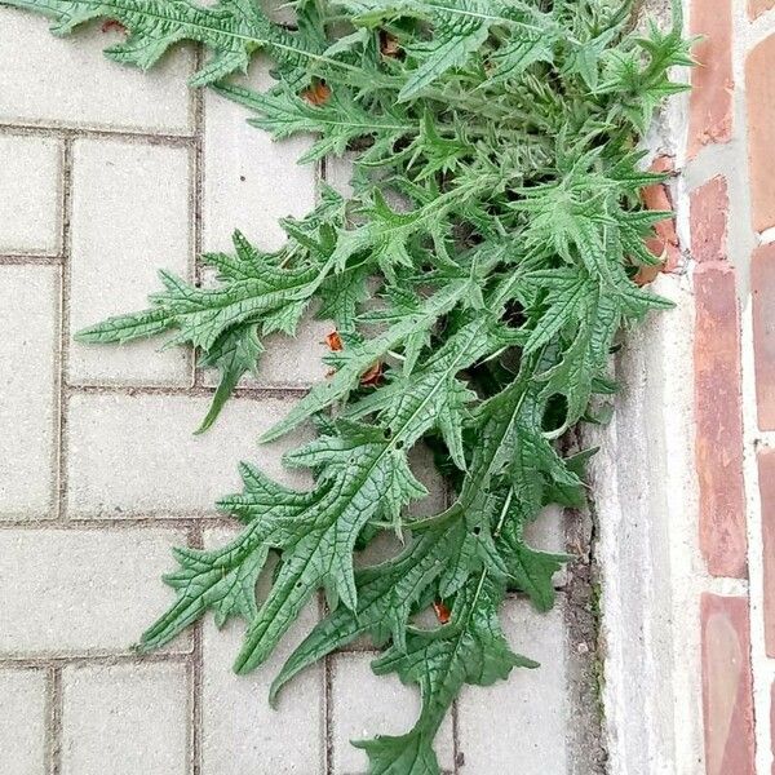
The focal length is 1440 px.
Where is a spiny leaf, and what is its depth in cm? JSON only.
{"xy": [443, 674], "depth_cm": 115.3}
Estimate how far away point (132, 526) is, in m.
1.157
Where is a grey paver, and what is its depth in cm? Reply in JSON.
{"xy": [125, 253], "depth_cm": 117.7}
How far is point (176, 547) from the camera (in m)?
1.157
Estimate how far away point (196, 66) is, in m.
1.206
